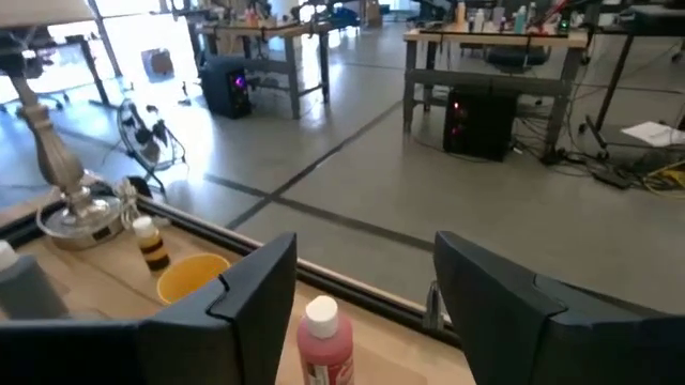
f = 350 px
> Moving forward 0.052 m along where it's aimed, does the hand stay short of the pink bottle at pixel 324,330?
Yes.
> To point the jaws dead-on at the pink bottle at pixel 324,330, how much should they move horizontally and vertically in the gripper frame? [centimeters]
It's 2.4 cm to the left and 15.3 cm down in the gripper's frame.
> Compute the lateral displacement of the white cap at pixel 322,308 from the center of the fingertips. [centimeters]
It comes to 2.6 cm to the left.
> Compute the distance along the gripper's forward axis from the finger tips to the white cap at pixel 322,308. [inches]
I'd say 5.5 in.
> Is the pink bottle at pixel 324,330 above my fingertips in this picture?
No.
